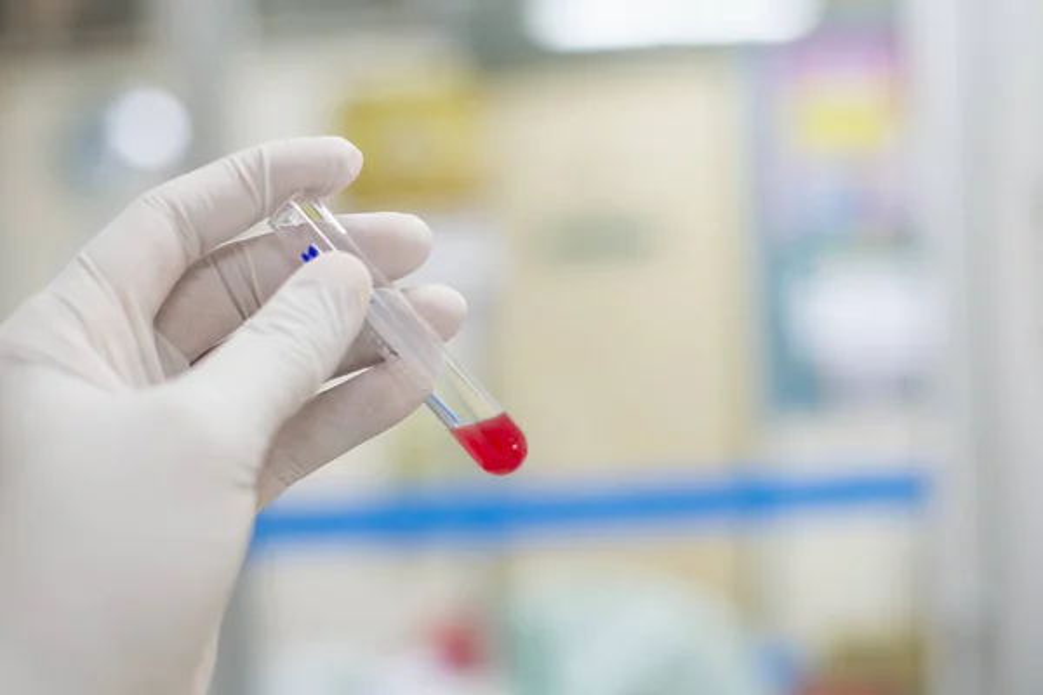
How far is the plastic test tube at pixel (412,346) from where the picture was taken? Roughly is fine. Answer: Somewhere near 36 cm.
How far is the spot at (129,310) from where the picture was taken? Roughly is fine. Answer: Somewhere near 35 cm.
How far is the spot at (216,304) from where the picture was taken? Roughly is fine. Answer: Somewhere near 37 cm.
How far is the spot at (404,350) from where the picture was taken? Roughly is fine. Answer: Somewhere near 36 cm.
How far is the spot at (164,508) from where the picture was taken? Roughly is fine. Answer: Somewhere near 32 cm.
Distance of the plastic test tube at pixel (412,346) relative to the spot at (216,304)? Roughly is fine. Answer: Around 5 cm.
